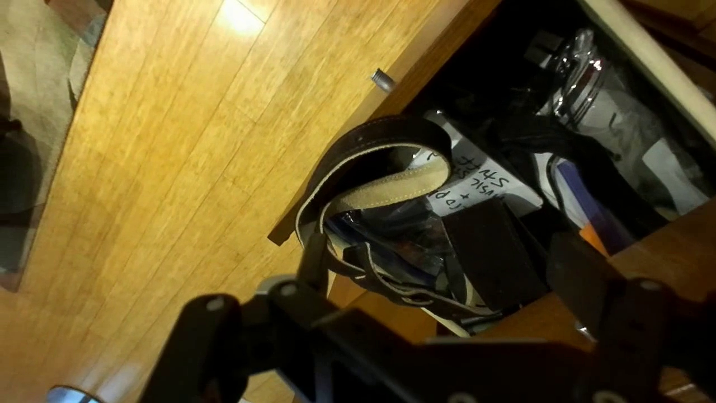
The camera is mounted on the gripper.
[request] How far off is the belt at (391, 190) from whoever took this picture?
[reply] Around 36.4 centimeters.
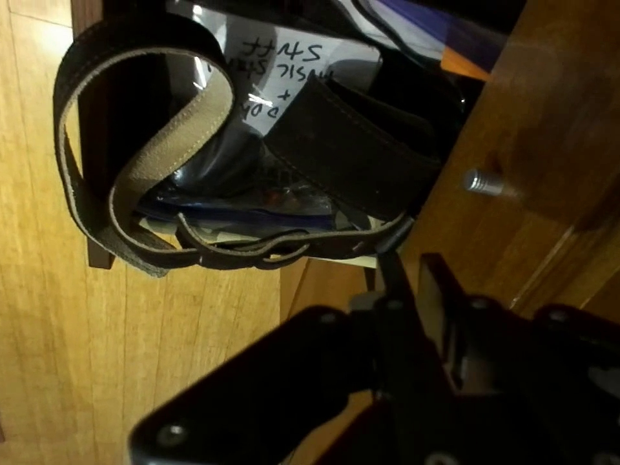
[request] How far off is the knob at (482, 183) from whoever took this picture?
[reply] Around 23.5 centimeters.
